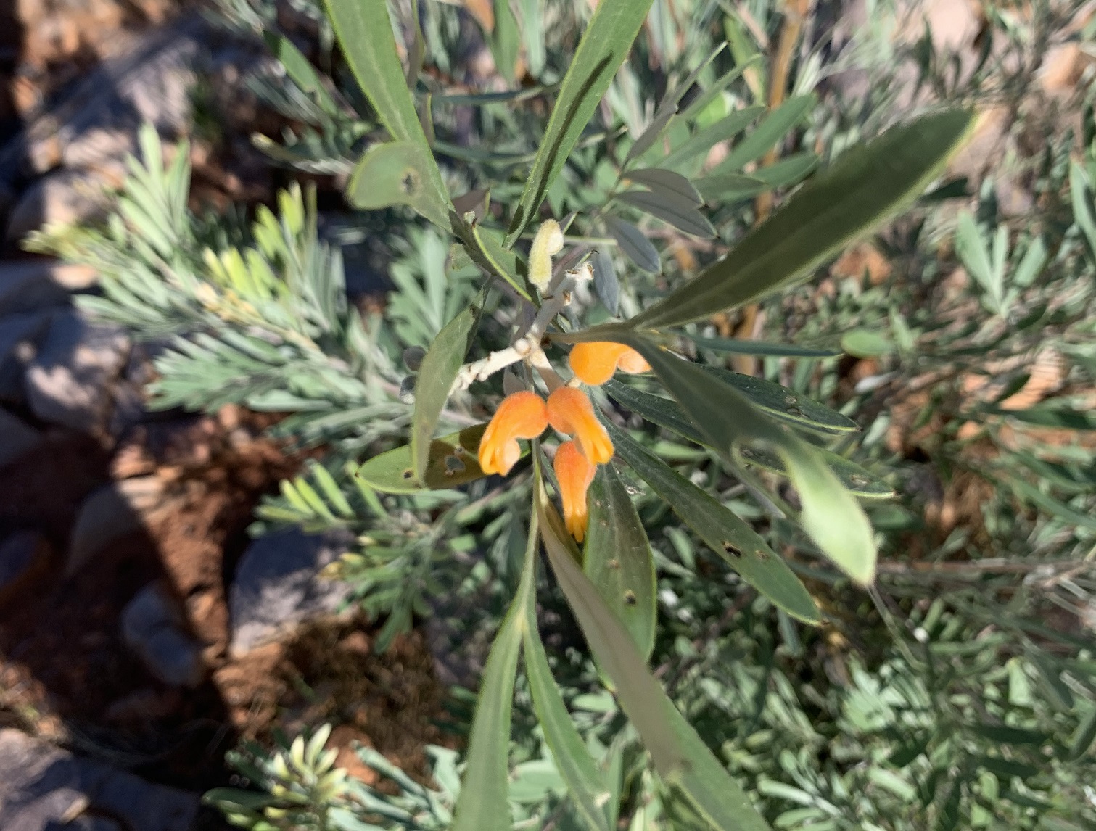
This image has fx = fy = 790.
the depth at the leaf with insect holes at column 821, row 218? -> 0.118m.
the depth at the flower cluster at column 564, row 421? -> 0.162m.
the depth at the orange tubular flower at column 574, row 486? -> 0.167m.
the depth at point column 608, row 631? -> 0.139m.
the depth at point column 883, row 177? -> 0.114m.
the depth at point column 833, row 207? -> 0.117m.
